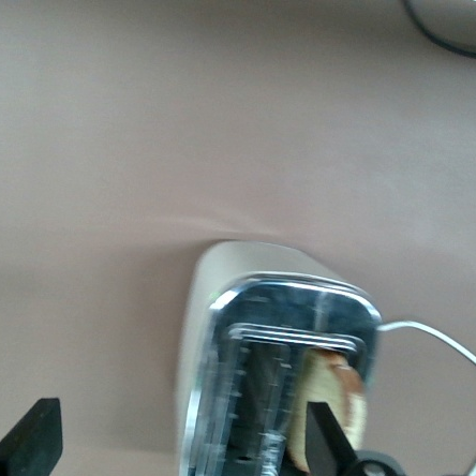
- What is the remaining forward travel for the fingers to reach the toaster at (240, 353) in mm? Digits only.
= 174
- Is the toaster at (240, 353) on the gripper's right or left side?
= right
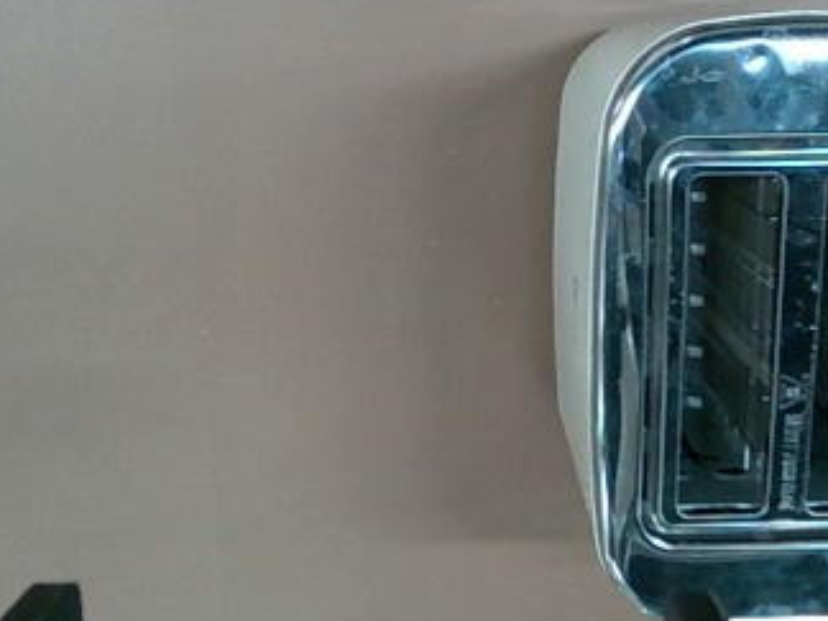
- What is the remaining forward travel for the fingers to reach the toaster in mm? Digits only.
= 215
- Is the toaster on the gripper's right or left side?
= right
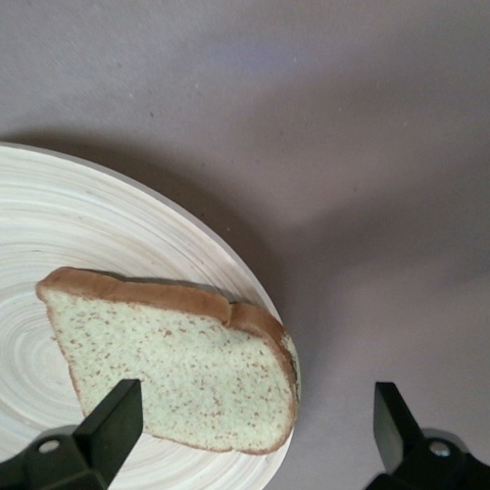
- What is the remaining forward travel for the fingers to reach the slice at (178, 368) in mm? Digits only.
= 48
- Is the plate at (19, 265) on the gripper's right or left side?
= left
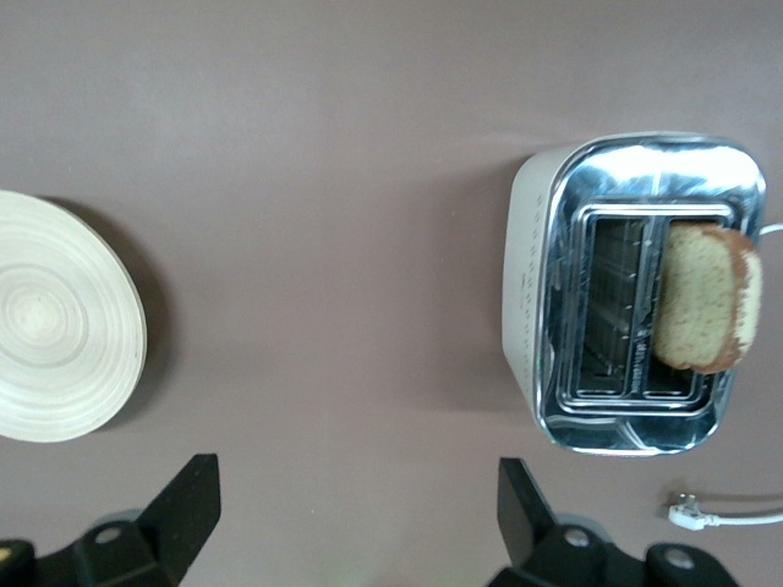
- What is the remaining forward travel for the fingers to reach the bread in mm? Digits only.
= 164
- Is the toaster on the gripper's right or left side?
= right
